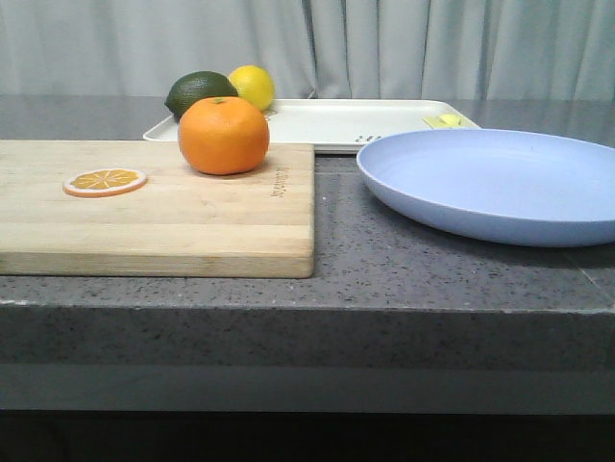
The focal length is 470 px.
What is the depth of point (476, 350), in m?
0.253
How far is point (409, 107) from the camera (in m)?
0.714
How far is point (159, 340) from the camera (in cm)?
25.2
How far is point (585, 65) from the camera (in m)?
0.800
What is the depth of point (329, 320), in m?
0.247
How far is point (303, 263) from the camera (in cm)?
26.3
